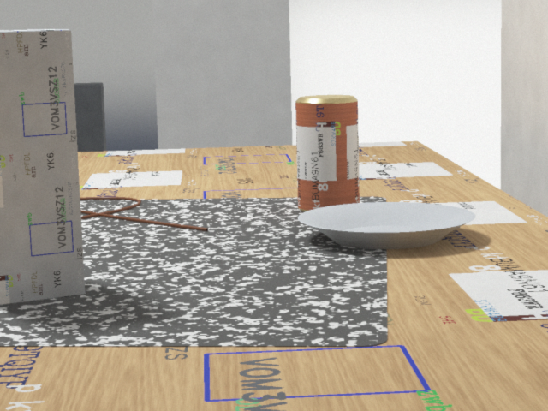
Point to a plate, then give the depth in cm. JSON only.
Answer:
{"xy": [386, 222], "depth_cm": 115.0}

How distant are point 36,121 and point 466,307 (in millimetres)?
344

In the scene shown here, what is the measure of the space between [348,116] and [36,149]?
1.415 ft

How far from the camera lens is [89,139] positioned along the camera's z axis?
415.0 centimetres

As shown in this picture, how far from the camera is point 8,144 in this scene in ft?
2.85

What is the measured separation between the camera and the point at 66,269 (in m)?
0.90

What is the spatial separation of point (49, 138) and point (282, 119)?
258.6 cm

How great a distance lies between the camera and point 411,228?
1.13 meters

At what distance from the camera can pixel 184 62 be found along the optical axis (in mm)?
3410

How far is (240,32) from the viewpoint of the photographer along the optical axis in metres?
3.40

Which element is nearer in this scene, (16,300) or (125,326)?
(125,326)

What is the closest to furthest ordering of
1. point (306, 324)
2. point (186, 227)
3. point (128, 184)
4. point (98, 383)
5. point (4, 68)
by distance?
point (98, 383)
point (306, 324)
point (4, 68)
point (186, 227)
point (128, 184)

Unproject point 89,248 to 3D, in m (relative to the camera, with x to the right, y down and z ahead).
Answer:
(-0.171, 0.040, 1.092)

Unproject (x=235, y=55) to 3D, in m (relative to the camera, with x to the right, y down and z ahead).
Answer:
(-0.110, -0.435, 3.415)

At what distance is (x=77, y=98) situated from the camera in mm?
4125

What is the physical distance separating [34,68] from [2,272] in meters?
0.15

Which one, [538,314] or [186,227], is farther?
[186,227]

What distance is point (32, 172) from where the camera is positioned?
34.64 inches
